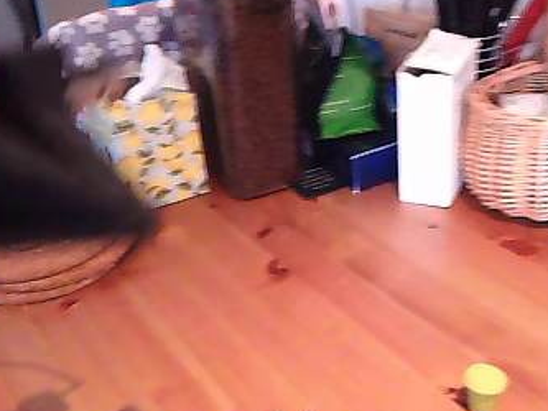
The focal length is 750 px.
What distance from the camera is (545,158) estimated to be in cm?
72.1

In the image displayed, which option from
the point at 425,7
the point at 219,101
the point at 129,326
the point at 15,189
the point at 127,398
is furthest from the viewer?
the point at 425,7

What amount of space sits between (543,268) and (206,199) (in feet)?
1.257

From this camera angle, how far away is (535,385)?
579 mm

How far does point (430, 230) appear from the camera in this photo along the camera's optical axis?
78.2 centimetres

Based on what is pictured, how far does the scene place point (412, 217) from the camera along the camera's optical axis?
0.807 meters

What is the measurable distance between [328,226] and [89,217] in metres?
0.573

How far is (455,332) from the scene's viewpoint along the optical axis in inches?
25.16

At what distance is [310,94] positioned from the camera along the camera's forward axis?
867 mm

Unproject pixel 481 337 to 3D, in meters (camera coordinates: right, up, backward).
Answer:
(0.177, -0.113, -0.632)

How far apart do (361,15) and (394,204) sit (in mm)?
269

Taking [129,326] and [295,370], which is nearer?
[295,370]

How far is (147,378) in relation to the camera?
621mm

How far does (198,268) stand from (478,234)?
0.289 metres

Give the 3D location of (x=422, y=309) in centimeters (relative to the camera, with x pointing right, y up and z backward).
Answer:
(13.4, -9.5, -67.1)

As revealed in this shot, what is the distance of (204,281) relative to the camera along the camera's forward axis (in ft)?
2.414

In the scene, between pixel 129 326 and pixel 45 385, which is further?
pixel 129 326

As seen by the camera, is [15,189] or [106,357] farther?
[106,357]

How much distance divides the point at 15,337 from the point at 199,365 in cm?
18.5

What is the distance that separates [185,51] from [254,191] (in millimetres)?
171

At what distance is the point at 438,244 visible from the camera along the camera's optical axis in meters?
0.759

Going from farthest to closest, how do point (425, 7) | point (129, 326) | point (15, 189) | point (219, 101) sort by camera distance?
point (425, 7) > point (219, 101) > point (129, 326) > point (15, 189)

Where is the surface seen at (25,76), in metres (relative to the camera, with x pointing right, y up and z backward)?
(-0.089, 0.046, -0.275)
